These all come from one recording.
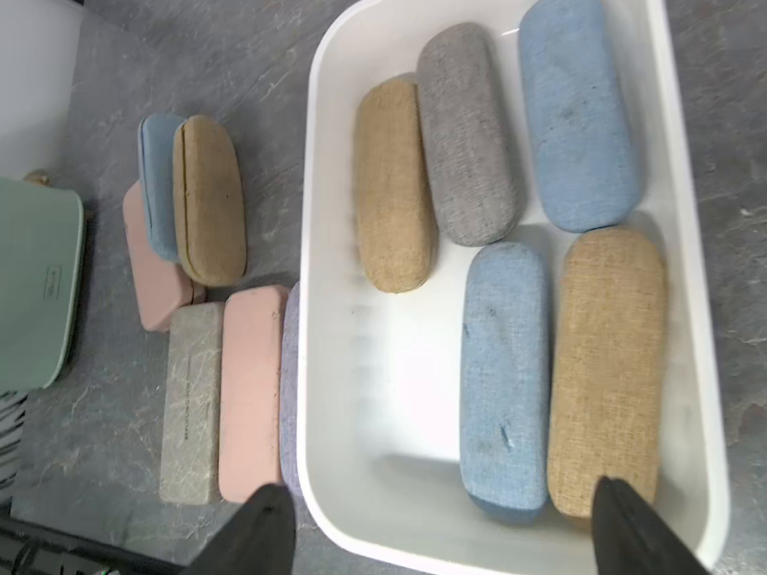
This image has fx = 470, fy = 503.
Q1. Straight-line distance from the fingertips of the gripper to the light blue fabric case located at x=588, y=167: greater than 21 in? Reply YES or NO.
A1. NO

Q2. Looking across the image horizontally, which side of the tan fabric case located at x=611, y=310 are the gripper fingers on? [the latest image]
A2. left

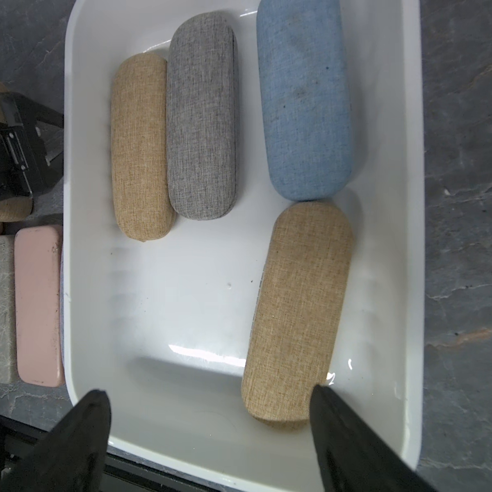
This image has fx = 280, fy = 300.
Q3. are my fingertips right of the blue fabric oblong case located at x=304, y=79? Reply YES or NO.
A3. NO

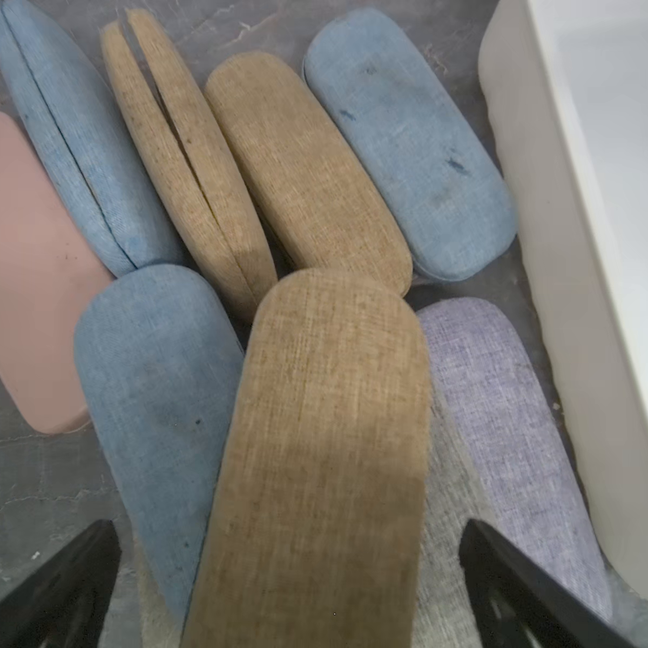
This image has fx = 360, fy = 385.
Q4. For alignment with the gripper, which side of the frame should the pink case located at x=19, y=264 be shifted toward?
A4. right

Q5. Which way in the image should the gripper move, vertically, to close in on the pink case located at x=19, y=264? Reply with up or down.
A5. up

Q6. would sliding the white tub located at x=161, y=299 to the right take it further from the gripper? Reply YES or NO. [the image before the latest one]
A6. NO

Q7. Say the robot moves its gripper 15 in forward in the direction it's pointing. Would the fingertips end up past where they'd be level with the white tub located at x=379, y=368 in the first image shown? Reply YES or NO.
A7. YES

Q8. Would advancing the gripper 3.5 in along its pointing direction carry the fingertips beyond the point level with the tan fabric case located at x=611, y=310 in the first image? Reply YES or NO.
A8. NO

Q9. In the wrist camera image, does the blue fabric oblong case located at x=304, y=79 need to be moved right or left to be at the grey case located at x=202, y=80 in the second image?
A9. left

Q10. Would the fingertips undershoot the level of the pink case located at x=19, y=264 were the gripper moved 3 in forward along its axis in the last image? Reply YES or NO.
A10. YES

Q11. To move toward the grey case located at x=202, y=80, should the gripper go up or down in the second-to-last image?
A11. up

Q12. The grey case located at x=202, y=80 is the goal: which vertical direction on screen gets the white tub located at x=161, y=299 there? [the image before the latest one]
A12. up

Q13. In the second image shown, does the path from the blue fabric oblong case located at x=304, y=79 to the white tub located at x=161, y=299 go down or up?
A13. down

